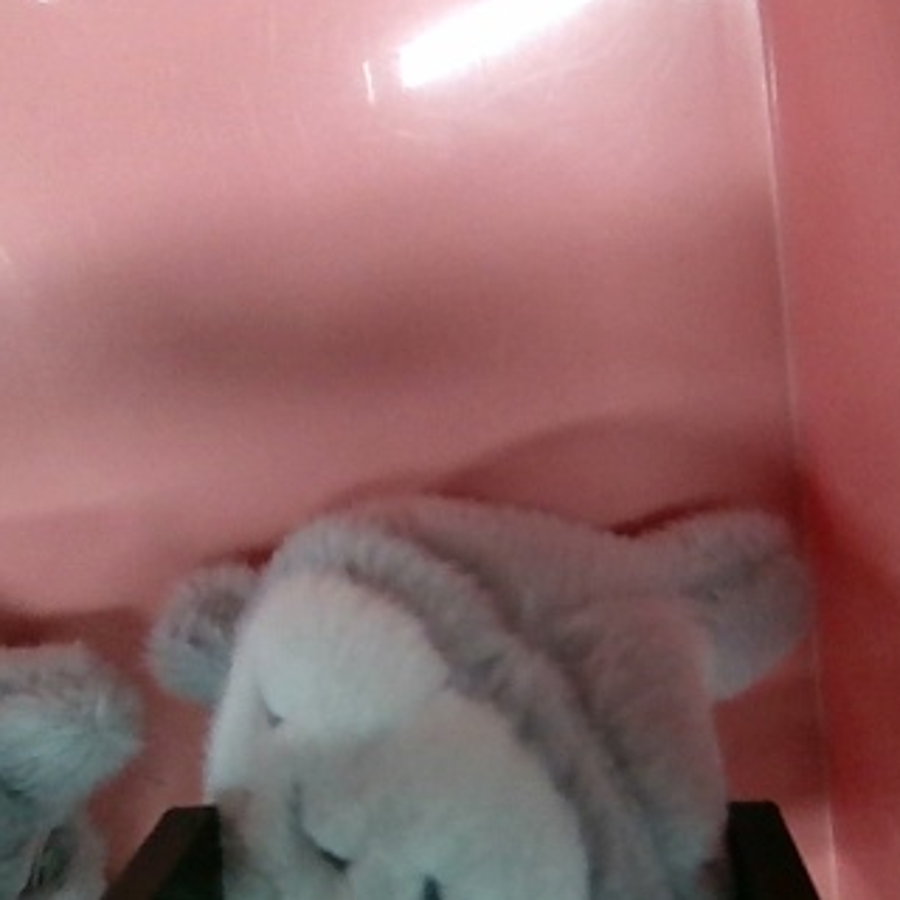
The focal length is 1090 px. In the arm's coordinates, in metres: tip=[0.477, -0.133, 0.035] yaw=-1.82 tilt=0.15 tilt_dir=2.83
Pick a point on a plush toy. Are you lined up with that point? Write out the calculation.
Plush toy: pixel (465, 780)
Going straight down, the gripper lands at: (472, 842)
Error right in the image ≈ 0.001 m
Error up in the image ≈ 0.026 m
Image right, in the arm's axes = (cos(yaw), sin(yaw)) = (cos(-1.82), sin(-1.82)) = (-0.247, -0.969)
Image up, in the arm's axes = (-sin(yaw), cos(yaw)) = (0.969, -0.247)
Move = error right × image right + error up × image up = 0.001 × (-0.247, -0.969) + 0.026 × (0.969, -0.247) = (0.025, -0.007) m
New position = tip + move = (0.477, -0.133) + (0.025, -0.007) = (0.502, -0.140) m
Length of the move = √(0.025² + (-0.007)²) = 0.026 m
Lined up (within 0.02 m)? 0.026 ≥ 0.02, so no
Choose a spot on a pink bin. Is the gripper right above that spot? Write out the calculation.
Pink bin: pixel (164, 161)
Going straight down, the gripper lands at: (472, 842)
Error right in the image ≈ -0.048 m
Error up in the image ≈ 0.100 m
Image right, in the arm's axes = (cos(yaw), sin(yaw)) = (cos(-1.82), sin(-1.82)) = (-0.247, -0.969)
Image up, in the arm's axes = (-sin(yaw), cos(yaw)) = (0.969, -0.247)
Move = error right × image right + error up × image up = -0.048 × (-0.247, -0.969) + 0.100 × (0.969, -0.247) = (0.109, 0.022) m
New position = tip + move = (0.477, -0.133) + (0.109, 0.022) = (0.586, -0.111) m
Length of the move = √(0.109² + 0.022²) = 0.111 m
Lined up (within 0.02 m)? 0.111 ≥ 0.02, so no
